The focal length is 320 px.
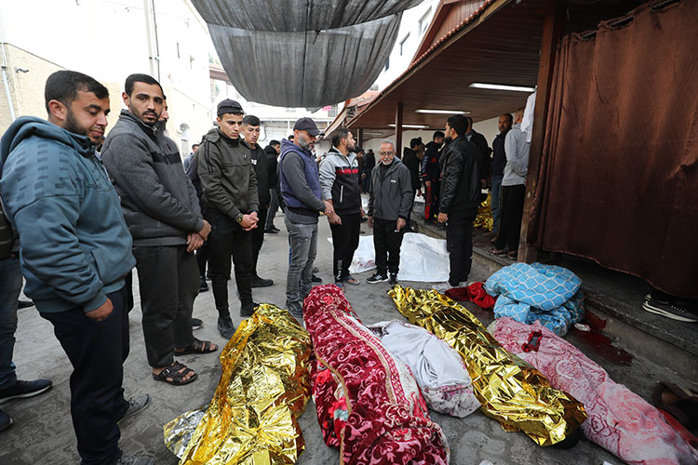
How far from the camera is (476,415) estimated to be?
209cm

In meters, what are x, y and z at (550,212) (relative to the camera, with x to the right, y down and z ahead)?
(2.17, -0.22, 3.45)

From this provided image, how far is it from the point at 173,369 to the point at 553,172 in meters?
3.95

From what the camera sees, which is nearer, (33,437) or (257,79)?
(33,437)

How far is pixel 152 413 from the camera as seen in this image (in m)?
2.08

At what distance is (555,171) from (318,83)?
5.21 metres

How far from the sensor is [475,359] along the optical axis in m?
2.21

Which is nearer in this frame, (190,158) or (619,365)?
(619,365)

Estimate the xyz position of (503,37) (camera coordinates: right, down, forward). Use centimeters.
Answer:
(190, -241, 396)

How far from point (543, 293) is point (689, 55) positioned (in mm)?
2064

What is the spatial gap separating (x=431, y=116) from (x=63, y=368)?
33.5ft

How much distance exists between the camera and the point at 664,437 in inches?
65.3

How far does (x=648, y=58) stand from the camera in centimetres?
250

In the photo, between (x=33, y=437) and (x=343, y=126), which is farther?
(x=343, y=126)

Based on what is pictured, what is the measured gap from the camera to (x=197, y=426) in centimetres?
178

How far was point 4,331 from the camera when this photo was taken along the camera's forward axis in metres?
2.16

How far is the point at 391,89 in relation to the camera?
6777 millimetres

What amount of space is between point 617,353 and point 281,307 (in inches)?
128

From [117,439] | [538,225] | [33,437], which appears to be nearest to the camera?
[117,439]

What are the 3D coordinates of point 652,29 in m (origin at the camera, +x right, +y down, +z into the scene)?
(2.33, -1.56, 2.46)

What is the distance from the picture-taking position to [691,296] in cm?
233

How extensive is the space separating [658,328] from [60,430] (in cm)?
424

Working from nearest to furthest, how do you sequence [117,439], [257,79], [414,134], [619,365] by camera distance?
1. [117,439]
2. [619,365]
3. [257,79]
4. [414,134]
